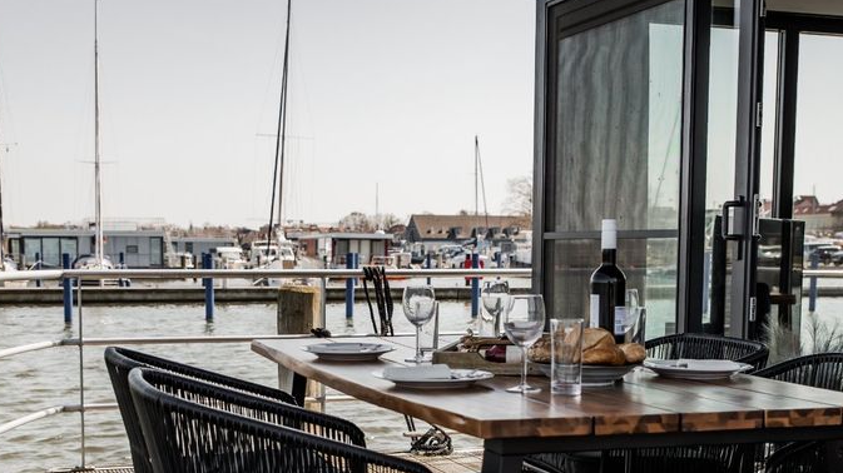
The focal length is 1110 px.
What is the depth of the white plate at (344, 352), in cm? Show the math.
Edge pixels: (306, 349), (393, 349)
Real size ≈ 23.5 cm
Size in the image = 393 − 306 = 87 px
Depth = focal length × real size ÷ size in the image = 1110 × 23.5 ÷ 87 = 299.8 cm
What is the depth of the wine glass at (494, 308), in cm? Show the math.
Edge pixels: (504, 280), (493, 336)
Real size ≈ 14.7 cm
Size in the image = √((504 − 493)² + (336 − 280)²) = 57 px
Depth = focal length × real size ÷ size in the image = 1110 × 14.7 ÷ 57 = 286.3 cm
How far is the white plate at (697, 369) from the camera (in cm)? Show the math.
Edge pixels: (645, 367), (751, 368)
Real size ≈ 24.5 cm
Size in the image = √((751 − 645)² + (368 − 367)²) = 106 px
Depth = focal length × real size ÷ size in the image = 1110 × 24.5 ÷ 106 = 256.6 cm
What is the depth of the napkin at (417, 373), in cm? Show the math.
Edge pixels: (381, 373), (453, 373)
Real size ≈ 15.6 cm
Size in the image = 453 − 381 = 72 px
Depth = focal length × real size ÷ size in the image = 1110 × 15.6 ÷ 72 = 240.5 cm
